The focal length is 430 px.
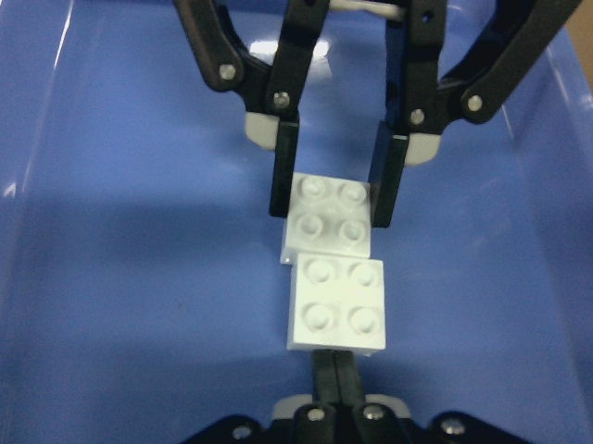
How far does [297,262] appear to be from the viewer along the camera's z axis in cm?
15.2

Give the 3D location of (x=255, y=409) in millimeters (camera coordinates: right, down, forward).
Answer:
(-16, 66, 149)

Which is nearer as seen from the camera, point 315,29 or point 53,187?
point 315,29

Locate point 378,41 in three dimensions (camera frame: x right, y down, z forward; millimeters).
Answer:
(41, -96, 228)

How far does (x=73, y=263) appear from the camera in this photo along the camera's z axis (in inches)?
6.27

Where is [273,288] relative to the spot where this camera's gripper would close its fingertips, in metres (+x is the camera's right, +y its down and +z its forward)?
(-0.022, -0.032, 0.006)

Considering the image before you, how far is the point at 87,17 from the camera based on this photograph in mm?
206

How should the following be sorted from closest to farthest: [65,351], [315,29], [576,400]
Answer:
[315,29] → [65,351] → [576,400]

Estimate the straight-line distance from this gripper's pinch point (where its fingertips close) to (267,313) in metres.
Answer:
0.034

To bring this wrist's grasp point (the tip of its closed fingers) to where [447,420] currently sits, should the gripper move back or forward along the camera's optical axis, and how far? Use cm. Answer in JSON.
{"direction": "back", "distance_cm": 5.5}

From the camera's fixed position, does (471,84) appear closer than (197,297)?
Yes

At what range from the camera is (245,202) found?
18.0cm

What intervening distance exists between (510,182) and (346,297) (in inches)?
4.37

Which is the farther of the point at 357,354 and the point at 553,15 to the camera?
the point at 357,354

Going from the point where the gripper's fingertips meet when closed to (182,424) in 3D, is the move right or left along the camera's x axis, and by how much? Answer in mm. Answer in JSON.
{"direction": "left", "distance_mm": 52}

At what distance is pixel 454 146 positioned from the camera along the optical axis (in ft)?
0.682

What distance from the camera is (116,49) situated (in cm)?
20.1

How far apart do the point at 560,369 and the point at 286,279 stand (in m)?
0.115

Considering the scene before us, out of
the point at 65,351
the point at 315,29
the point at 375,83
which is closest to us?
the point at 315,29

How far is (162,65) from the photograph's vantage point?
0.660 feet

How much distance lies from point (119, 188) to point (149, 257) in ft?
0.107

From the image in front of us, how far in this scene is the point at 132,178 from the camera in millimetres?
176

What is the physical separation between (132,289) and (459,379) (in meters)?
0.128

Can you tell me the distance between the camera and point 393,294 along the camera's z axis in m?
0.173

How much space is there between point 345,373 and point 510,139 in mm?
149

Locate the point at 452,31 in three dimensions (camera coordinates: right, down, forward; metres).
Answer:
(0.085, -0.106, 0.239)

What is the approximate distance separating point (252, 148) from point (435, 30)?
0.092 meters
